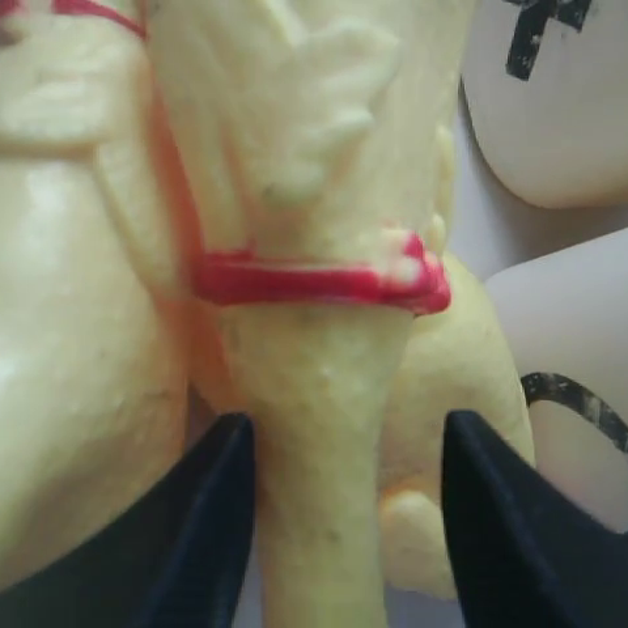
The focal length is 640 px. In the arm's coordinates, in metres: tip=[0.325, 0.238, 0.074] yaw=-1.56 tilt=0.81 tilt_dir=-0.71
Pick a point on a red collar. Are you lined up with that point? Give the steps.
Red collar: pixel (319, 278)
Spot straight below the gripper: (358, 467)
Error right in the picture: about -0.020 m
Error up in the picture: about 0.031 m
Picture right, in the arm's axes = (cos(yaw), sin(yaw)) = (cos(-1.56), sin(-1.56)) = (0.011, -1.000)
Picture up, in the arm's axes = (-sin(yaw), cos(yaw)) = (1.000, 0.011)
Move = error right * picture right + error up * picture up = -0.020 * (0.011, -1.000) + 0.031 * (1.000, 0.011) = (0.031, 0.020) m
Goal = tip + move = (0.325, 0.238) + (0.031, 0.020) = (0.356, 0.258) m
Length of the move = sqrt(0.031^2 + 0.020^2) = 0.037 m
Lined up (within 0.02 m)? 0.037 >= 0.02, so no
